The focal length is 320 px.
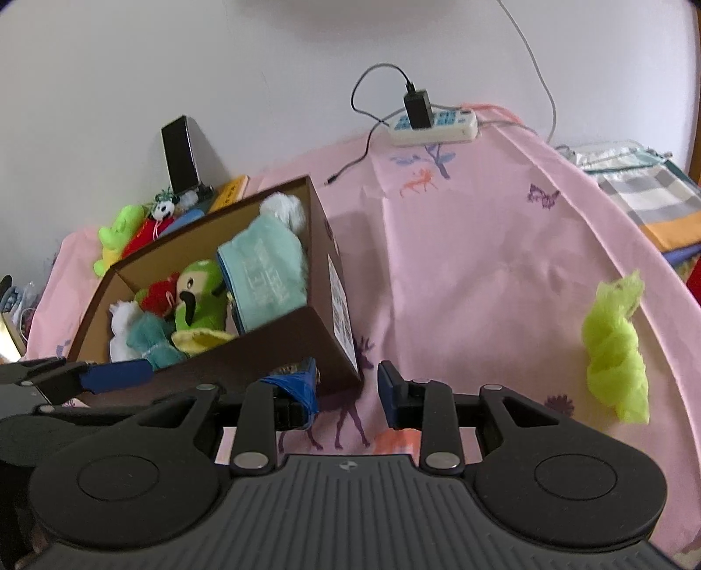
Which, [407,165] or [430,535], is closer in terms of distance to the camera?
[430,535]

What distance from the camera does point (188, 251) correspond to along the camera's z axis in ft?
1.277

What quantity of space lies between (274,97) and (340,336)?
55.3cm

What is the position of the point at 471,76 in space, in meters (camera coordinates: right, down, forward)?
(0.262, -0.451, 0.564)

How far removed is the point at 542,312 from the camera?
26.6cm

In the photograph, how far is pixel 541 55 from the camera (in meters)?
0.512

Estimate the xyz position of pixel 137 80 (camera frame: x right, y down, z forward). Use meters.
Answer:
(-0.457, -0.441, 0.485)

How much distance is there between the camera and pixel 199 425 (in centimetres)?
6.7

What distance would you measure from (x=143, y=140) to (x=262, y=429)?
0.781m

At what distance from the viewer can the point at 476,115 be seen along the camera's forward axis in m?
0.573

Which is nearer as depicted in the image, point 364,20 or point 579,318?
point 579,318

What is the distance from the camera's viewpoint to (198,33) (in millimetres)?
448

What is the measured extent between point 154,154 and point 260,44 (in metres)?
0.349

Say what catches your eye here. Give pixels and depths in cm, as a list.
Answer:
- teal pouch (263,268): 25.8 cm
- green plush (197,294): 33.5 cm
- brown cardboard box (281,338): 21.7 cm
- lime-green fluffy cloth (618,347): 17.8 cm

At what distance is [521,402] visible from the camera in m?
0.076

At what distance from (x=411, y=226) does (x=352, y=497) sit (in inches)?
15.06

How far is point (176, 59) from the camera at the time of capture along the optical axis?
47.8 centimetres

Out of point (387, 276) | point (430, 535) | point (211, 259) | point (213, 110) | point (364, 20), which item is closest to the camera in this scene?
point (430, 535)
